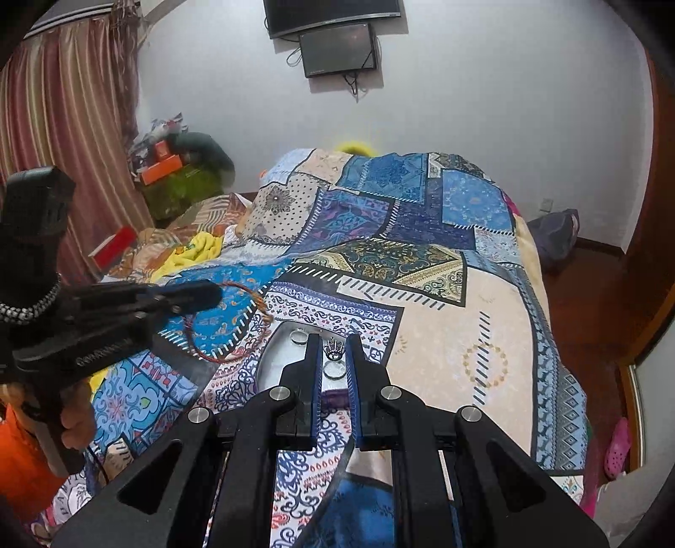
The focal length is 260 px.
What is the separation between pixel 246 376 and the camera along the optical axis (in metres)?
0.24

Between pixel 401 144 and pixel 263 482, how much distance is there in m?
1.55

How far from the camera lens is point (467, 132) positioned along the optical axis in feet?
3.63

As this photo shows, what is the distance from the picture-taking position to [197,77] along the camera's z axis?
127.6 cm

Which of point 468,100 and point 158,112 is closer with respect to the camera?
point 468,100

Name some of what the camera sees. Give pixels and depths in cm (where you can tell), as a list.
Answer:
- heart-shaped purple jewelry tin (275, 358): 23.1 cm
- small silver crown ring (334, 351)
- bracelet (227, 325)
- screen (337, 46)

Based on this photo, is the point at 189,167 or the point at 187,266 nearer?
the point at 187,266

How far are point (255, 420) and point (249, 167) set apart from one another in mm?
1907

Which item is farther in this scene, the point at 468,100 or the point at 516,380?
the point at 468,100

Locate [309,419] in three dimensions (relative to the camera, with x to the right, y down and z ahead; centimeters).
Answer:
(-0.6, 4.2, 6.9)

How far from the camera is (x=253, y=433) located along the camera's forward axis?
59 millimetres

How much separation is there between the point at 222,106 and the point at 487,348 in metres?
1.96

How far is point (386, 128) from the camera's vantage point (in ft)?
4.13

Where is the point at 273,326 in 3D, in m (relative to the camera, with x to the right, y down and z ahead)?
(-0.064, 0.055, 0.298)

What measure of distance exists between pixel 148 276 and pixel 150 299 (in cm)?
79.7

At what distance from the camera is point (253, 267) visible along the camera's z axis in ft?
1.33

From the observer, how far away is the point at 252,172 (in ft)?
5.60

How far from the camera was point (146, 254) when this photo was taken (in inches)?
34.24
